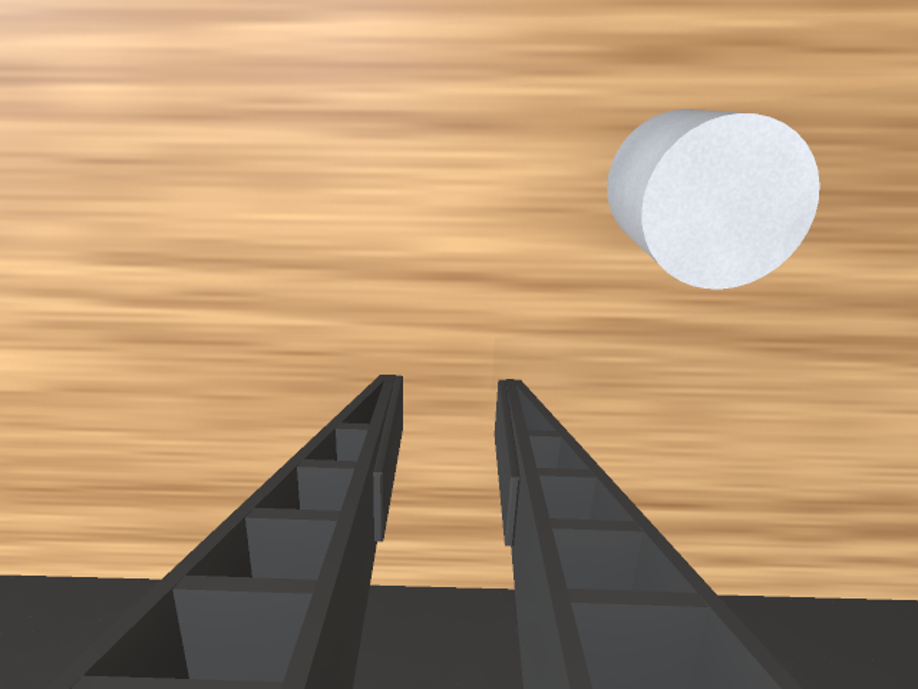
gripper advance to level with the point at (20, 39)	1 inch
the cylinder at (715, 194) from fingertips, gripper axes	2 inches right, then 2 inches up, then 1 inch back
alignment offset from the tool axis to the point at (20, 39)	4 inches left, then 3 inches up
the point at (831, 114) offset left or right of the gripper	3 inches right
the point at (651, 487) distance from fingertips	3 inches
